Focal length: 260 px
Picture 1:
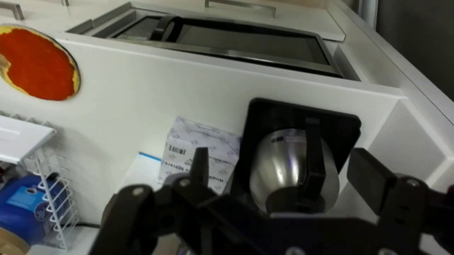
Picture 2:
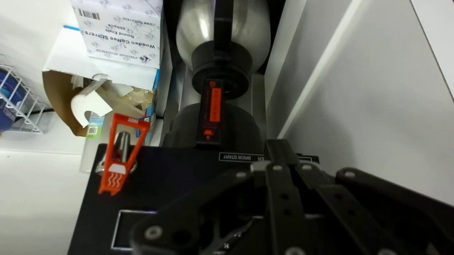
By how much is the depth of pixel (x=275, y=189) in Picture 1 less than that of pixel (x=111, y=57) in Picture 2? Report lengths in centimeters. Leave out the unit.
9.4
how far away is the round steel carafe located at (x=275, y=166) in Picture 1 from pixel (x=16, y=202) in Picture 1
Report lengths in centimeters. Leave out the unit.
62.8
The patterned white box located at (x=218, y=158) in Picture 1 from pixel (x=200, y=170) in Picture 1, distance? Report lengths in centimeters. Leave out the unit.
37.8
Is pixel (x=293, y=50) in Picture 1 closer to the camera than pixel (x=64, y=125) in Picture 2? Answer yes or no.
Yes.
